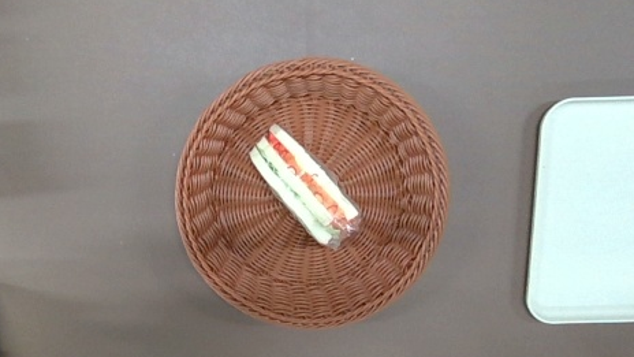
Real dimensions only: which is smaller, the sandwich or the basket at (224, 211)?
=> sandwich
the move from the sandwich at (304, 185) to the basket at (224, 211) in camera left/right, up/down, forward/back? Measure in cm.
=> left: 8.4, down: 2.2, forward: 9.6
